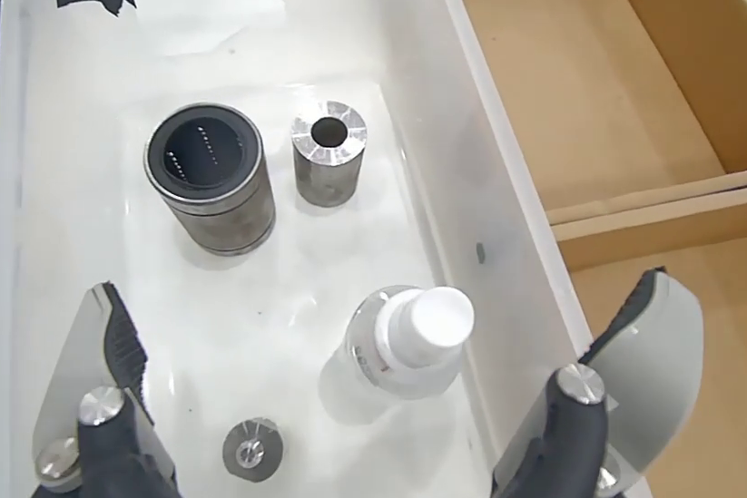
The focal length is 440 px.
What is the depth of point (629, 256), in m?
0.25
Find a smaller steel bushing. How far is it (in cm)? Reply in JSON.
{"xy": [328, 153], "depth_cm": 21.3}
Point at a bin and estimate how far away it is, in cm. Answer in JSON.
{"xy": [5, 157], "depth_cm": 15.1}
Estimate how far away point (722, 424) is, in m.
0.23
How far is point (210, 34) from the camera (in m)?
0.23
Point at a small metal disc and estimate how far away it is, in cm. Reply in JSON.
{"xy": [255, 450], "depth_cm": 17.6}
